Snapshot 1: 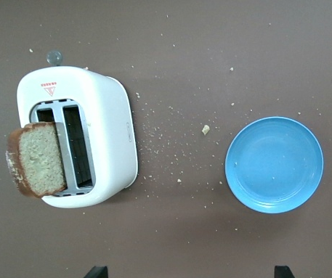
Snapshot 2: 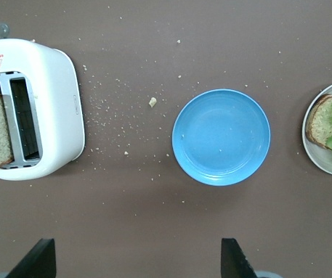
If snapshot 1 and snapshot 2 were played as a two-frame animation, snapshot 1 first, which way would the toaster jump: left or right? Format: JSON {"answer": "left"}
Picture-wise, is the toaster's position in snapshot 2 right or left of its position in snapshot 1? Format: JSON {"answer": "left"}
